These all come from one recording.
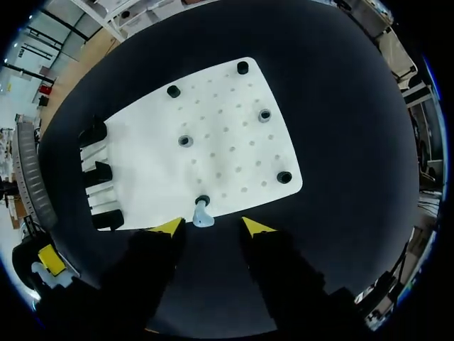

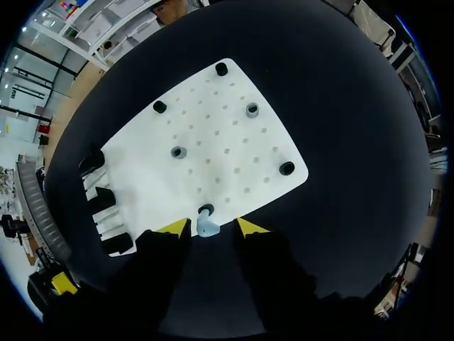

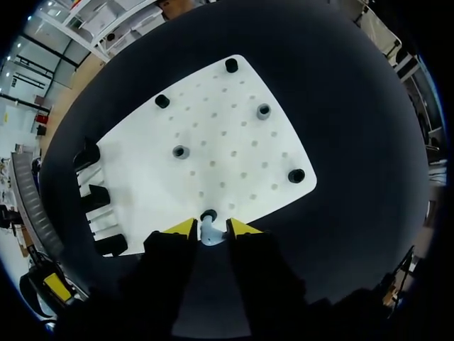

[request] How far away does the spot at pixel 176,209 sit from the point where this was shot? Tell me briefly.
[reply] Depth: 133 mm.
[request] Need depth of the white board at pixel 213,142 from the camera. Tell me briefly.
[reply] It's about 131 mm away.
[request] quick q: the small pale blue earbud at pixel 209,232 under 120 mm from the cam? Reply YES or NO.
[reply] YES
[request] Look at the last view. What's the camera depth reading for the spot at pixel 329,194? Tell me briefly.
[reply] Roughly 115 mm.
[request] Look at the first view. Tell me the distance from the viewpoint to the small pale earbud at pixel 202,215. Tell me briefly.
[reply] Looks like 115 mm.
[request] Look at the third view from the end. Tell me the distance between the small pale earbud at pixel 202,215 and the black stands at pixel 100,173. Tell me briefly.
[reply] About 129 mm.
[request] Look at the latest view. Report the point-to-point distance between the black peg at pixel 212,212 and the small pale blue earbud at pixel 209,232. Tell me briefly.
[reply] Close to 26 mm.
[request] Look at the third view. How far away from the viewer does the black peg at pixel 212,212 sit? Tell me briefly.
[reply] Depth: 121 mm.
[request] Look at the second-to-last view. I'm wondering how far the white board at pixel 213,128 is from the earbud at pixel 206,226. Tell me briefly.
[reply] Just about 89 mm.
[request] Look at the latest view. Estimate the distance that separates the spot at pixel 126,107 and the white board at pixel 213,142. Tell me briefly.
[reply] 133 mm or so.
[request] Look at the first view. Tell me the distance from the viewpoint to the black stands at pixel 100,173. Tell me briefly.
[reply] The black stands at pixel 100,173 sits about 135 mm away.
